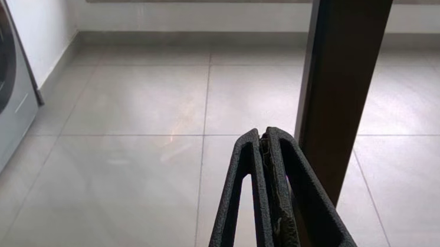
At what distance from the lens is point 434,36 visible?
2165mm

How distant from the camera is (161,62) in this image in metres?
2.059

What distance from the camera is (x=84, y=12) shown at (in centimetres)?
208.8

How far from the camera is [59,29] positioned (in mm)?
1778

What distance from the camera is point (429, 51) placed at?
2.056m

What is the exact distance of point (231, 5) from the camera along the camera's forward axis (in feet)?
6.883

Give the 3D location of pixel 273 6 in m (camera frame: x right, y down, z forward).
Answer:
(0.283, -0.622, 2.084)

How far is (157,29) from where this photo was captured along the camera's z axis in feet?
7.268

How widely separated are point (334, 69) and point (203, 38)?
5.876ft

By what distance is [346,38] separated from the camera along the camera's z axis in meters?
0.500

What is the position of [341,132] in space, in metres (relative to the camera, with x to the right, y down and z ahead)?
(0.190, 0.015, 0.586)

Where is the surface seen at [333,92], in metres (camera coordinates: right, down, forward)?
(0.164, -0.043, 0.549)

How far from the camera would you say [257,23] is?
2153mm
